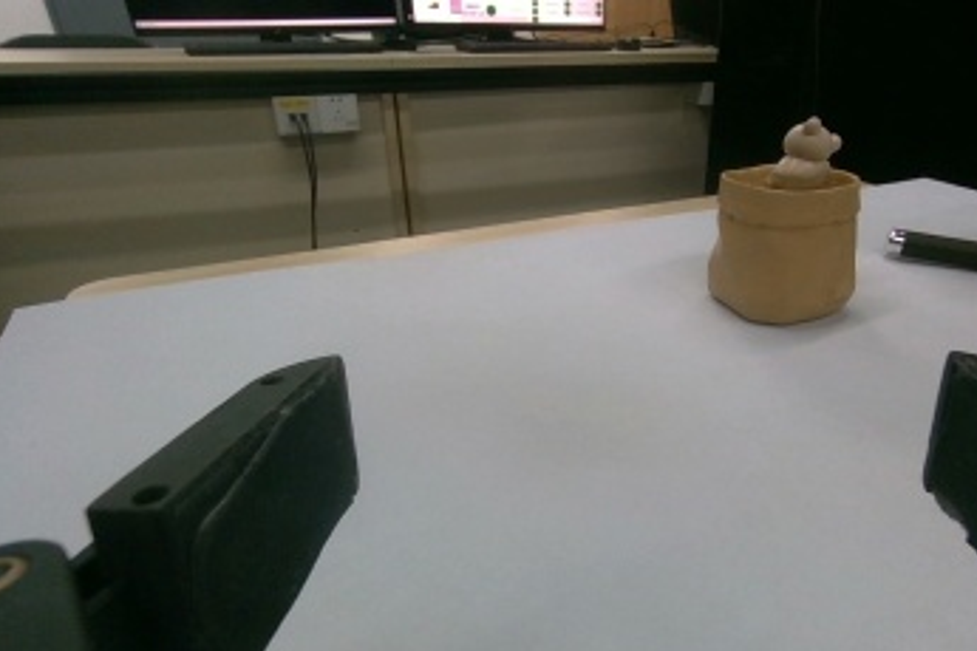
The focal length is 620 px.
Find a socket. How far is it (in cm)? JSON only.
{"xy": [329, 108], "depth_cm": 132.9}
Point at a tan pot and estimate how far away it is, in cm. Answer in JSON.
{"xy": [783, 256], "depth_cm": 32.9}
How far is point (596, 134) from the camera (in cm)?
162.3
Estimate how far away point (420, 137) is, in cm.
145.9
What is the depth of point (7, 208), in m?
1.17
